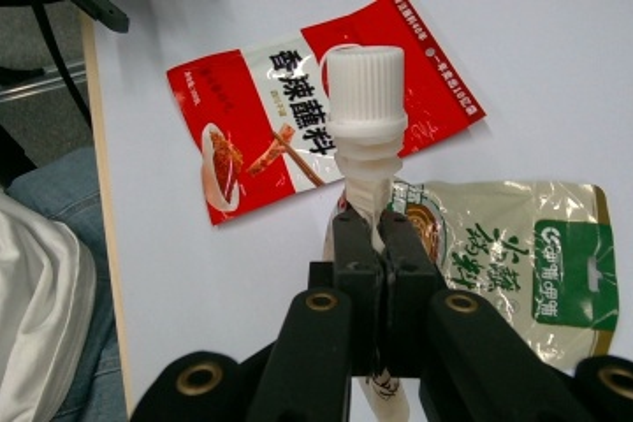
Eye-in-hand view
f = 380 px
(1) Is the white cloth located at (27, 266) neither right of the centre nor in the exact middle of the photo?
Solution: yes
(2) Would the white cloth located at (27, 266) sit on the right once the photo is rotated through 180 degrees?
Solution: yes
